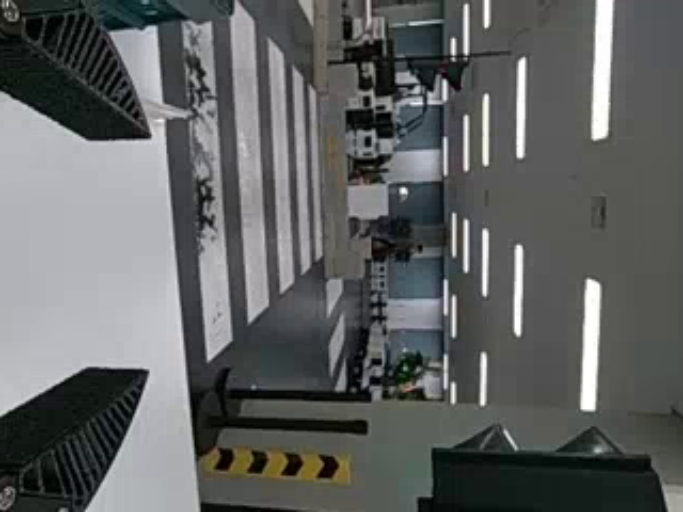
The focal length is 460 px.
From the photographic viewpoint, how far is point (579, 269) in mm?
4329

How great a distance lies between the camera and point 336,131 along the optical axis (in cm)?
724.5

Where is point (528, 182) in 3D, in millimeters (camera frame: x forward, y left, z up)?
(5906, -2315, 919)

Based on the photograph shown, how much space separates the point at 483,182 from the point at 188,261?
740.5cm

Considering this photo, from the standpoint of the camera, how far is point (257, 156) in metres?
3.52

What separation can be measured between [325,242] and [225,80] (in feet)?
13.18

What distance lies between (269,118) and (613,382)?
3452mm

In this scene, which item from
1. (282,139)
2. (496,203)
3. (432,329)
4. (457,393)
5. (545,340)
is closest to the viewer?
(282,139)

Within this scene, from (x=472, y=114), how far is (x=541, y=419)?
25.600 ft

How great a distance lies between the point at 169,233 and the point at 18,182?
10.07 inches

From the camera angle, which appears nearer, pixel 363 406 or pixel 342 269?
pixel 363 406

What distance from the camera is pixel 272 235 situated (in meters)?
3.91

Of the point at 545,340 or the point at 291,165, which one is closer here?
the point at 291,165

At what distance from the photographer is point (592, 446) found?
5.745 feet

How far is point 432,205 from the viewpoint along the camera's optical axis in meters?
13.28

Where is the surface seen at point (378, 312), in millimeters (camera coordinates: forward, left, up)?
(13964, -1090, -1692)

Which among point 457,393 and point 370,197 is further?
point 457,393

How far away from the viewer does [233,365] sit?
2.94 meters

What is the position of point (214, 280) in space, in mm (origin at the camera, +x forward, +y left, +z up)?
(2672, 745, -144)

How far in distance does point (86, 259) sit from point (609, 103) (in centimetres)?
416.0

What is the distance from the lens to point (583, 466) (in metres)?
1.59

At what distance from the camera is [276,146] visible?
410.5 centimetres

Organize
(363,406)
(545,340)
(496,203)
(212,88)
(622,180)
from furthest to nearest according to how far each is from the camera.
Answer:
(496,203) > (545,340) > (622,180) > (363,406) > (212,88)
